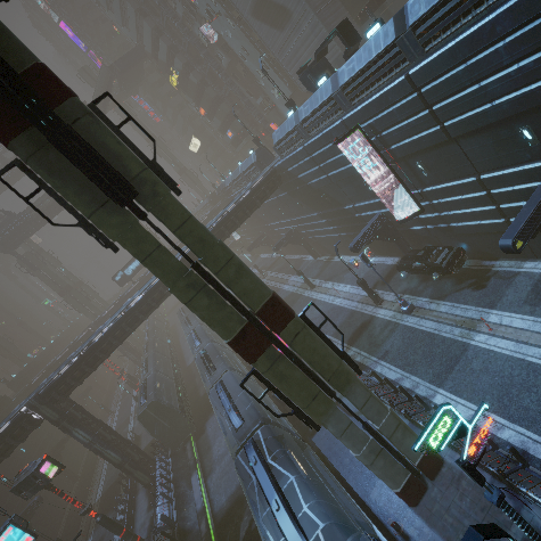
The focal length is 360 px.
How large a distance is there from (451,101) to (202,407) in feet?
119

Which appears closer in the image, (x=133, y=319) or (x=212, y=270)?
(x=212, y=270)

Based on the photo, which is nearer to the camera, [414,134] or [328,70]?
[414,134]

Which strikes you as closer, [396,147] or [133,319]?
[396,147]

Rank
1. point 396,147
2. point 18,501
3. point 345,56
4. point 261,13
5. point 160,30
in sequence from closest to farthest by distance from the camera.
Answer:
point 396,147 → point 345,56 → point 261,13 → point 18,501 → point 160,30

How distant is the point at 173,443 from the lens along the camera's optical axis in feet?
111

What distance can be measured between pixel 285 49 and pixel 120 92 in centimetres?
4698

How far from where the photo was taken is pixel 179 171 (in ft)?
261

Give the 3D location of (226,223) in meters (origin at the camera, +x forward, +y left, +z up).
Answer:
(32.98, 3.84, 4.24)

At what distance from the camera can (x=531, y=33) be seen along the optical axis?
415 inches

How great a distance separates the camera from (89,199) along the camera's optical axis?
1035 cm

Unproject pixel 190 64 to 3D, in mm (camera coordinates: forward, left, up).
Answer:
(54292, 11730, 30919)

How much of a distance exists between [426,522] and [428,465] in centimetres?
187

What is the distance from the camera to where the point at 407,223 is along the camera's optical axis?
24.3 m

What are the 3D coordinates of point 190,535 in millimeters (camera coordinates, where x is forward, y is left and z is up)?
(24839, 4947, -16923)

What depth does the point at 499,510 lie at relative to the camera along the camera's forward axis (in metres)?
12.0

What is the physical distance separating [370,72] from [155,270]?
14173 millimetres

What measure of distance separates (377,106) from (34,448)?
55012 mm

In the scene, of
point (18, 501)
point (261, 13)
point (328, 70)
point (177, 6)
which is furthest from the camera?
point (177, 6)

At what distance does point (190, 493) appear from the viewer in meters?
28.8

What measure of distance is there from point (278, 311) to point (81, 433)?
26.0m

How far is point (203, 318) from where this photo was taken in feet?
37.8

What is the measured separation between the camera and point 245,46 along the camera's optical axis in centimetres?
4406
